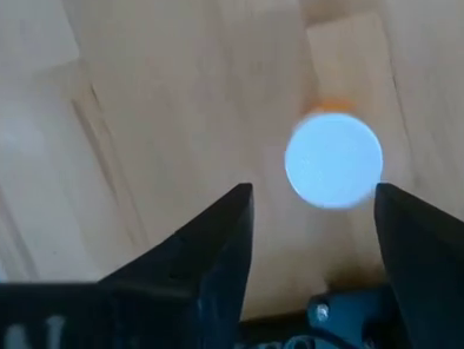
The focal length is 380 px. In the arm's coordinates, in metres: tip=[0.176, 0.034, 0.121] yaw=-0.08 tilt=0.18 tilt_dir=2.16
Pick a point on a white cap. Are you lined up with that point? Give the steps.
White cap: pixel (335, 160)
Spot straight below the gripper: (325, 142)
Gap right in the image ≈ 0.005 m
Gap up in the image ≈ -0.009 m
Image right, in the arm's axes = (cos(yaw), sin(yaw)) = (cos(-0.08), sin(-0.08)) = (0.997, -0.080)
Image up, in the arm's axes = (-sin(yaw), cos(yaw)) = (0.080, 0.997)
Move = gap right · image right + gap up · image up = 0.005 · (0.997, -0.080) + (-0.009) · (0.080, 0.997) = (0.004, -0.009) m
New position = tip + move = (0.176, 0.034) + (0.004, -0.009) = (0.180, 0.025) m
Distance to move = √(0.004² + (-0.009)²) = 0.010 m
Lined up (within 0.02 m)? 0.010 < 0.02, so yes
